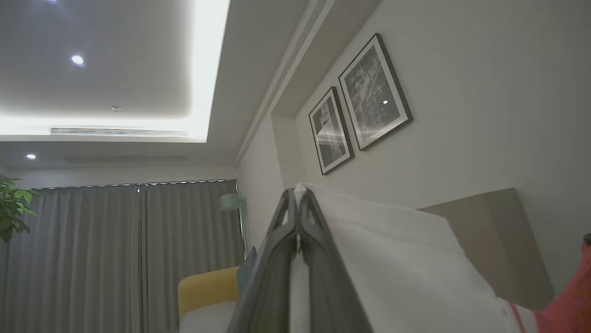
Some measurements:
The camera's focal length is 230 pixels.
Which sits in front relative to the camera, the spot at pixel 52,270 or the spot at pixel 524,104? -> the spot at pixel 524,104
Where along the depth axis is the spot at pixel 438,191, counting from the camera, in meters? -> 1.10 metres
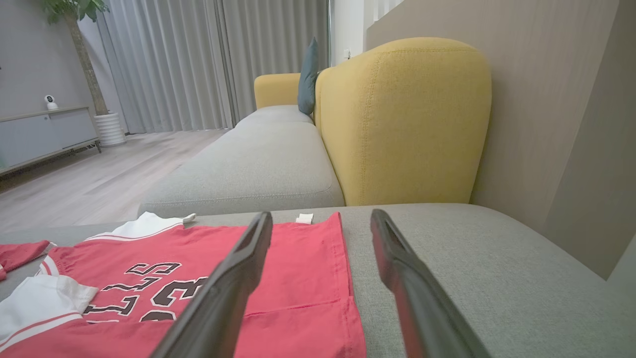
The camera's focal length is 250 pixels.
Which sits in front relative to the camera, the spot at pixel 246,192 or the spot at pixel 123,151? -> the spot at pixel 246,192
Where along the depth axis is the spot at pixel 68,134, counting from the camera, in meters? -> 2.23 metres
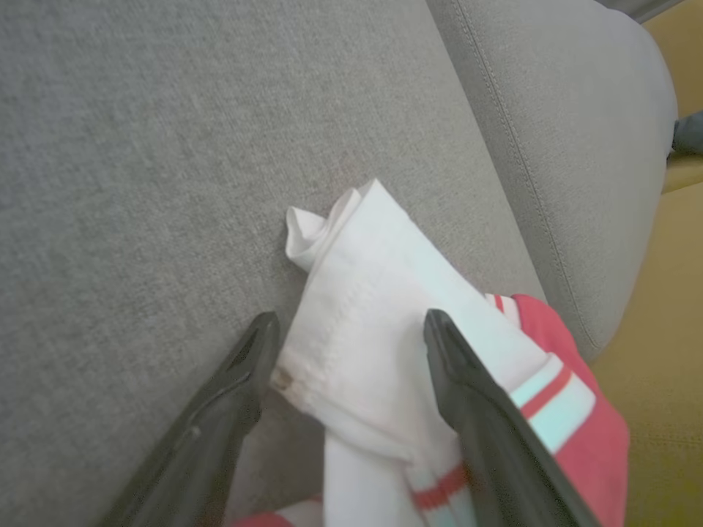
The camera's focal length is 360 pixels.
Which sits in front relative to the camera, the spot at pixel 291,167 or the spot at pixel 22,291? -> the spot at pixel 22,291
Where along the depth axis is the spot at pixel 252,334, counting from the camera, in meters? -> 0.09 metres
